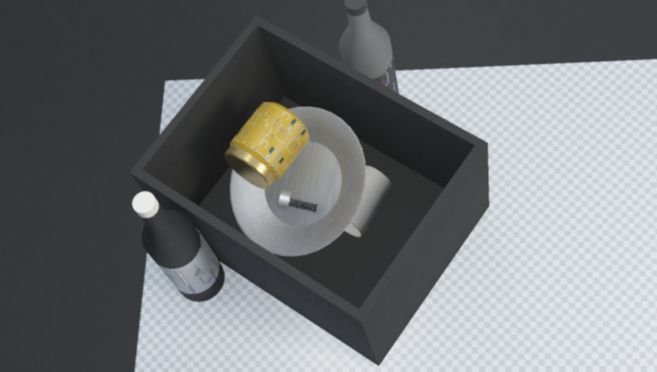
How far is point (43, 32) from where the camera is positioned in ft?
9.201

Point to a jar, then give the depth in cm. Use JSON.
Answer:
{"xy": [266, 145], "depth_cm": 153.8}

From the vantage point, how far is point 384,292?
141.7 cm

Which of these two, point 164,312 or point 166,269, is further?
point 164,312

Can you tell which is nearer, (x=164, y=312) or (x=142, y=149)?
(x=164, y=312)

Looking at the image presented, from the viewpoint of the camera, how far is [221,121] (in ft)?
5.443

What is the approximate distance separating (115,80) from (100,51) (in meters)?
0.099

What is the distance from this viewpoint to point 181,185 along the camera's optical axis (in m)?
1.657

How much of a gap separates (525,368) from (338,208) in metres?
0.351

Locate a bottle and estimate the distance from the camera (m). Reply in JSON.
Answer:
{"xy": [179, 249], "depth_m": 1.502}

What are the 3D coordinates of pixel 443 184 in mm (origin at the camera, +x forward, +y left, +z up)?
(1681, -177, 2)

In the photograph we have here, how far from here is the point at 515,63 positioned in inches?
101.30

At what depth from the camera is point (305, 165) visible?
1.620 meters

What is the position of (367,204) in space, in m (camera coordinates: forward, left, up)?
(1.635, -0.059, -0.027)

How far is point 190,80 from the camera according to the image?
1.841 metres

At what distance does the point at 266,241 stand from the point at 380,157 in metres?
0.248

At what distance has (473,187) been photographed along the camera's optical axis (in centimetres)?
153.1

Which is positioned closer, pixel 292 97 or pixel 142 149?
pixel 292 97

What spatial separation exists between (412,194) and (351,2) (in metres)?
0.343
